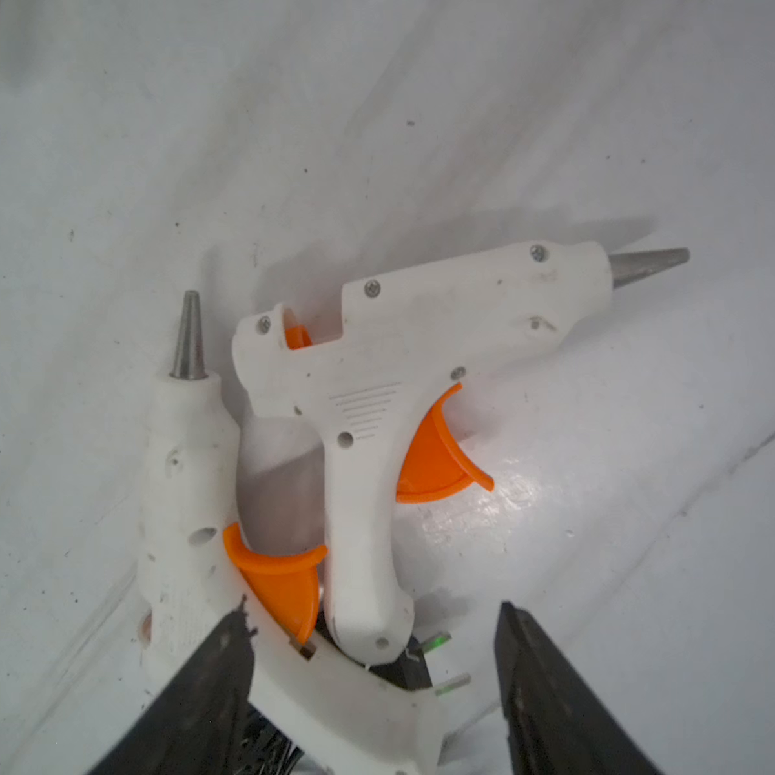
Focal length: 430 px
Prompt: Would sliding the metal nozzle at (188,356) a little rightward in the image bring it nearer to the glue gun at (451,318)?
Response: yes

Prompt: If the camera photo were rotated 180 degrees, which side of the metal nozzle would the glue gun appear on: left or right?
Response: left

